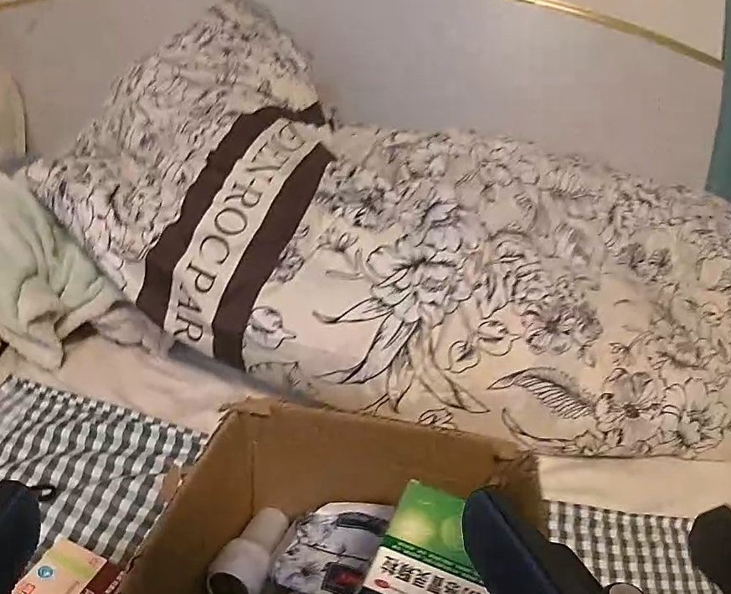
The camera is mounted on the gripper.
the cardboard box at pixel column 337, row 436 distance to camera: 36.6 centimetres
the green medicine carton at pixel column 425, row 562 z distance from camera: 27.7 centimetres
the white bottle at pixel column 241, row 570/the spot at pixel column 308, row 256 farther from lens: the spot at pixel column 308, row 256
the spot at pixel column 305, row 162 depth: 60.5 centimetres
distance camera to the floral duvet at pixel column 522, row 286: 57.4 centimetres
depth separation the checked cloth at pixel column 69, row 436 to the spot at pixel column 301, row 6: 64.4 centimetres
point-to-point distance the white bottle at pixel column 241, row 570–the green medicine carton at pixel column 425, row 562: 13.7 centimetres
